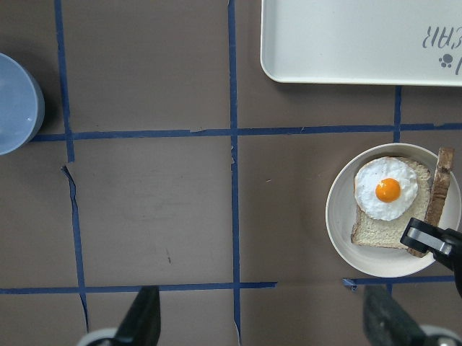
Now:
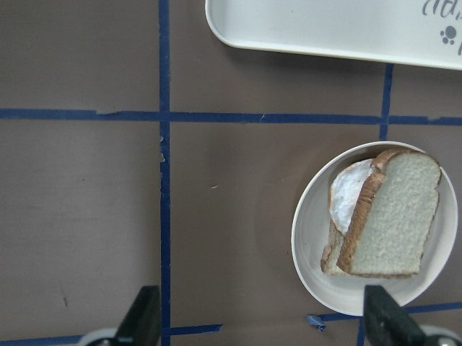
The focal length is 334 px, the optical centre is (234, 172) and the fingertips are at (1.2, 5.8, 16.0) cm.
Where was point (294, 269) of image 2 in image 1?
[330, 242]
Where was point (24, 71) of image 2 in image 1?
[146, 108]
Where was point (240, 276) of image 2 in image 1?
[289, 246]
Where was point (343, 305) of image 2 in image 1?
[371, 269]
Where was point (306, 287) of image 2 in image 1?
[341, 255]
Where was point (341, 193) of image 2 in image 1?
[363, 182]
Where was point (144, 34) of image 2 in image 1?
[220, 78]
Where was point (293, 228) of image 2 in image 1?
[327, 210]
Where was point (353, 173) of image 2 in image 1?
[371, 167]
